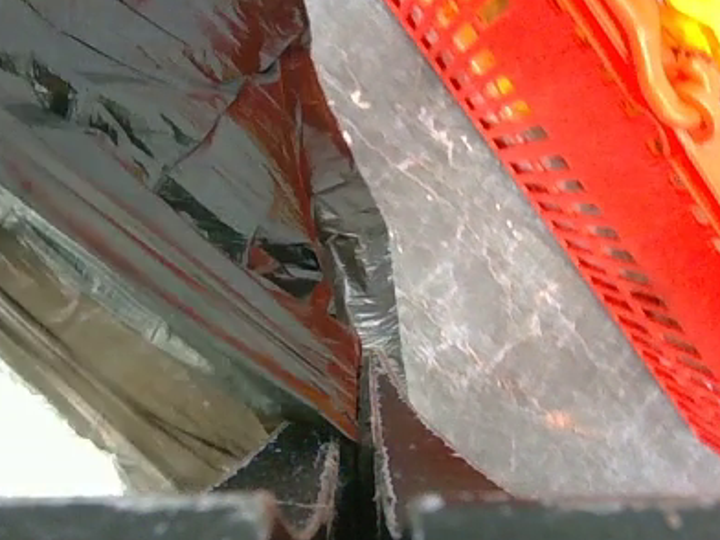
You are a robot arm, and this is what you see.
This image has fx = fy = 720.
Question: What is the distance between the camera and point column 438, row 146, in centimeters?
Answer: approximately 44.7cm

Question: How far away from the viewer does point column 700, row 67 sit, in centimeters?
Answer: approximately 20.9cm

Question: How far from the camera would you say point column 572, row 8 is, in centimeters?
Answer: approximately 22.3cm

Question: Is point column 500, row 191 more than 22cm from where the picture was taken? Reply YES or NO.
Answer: YES

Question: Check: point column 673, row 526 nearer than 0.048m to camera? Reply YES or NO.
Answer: YES

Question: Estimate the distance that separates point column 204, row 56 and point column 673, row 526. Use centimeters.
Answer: approximately 16.0cm

